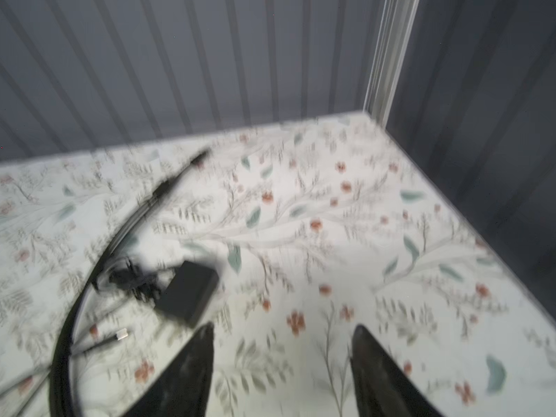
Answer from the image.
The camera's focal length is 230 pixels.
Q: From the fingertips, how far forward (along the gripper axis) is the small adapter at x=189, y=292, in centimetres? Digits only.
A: 8.6
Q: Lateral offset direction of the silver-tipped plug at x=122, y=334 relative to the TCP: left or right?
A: left
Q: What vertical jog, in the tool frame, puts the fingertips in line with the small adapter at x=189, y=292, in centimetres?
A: down: 6.6
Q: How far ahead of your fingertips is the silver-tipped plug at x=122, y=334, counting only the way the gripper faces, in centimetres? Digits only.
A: 7.5
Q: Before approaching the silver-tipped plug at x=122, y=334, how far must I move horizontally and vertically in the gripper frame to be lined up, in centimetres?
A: left: 13.9 / down: 10.1
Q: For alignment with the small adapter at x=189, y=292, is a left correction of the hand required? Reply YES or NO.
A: YES
